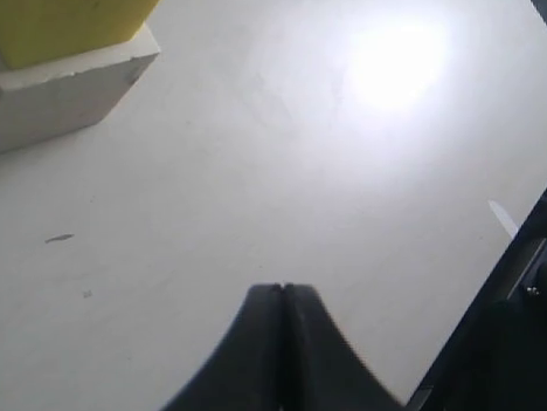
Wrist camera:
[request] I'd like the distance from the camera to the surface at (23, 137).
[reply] 29.3cm
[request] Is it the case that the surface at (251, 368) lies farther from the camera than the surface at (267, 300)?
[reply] no
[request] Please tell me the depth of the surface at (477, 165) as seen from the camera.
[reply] 57.1cm
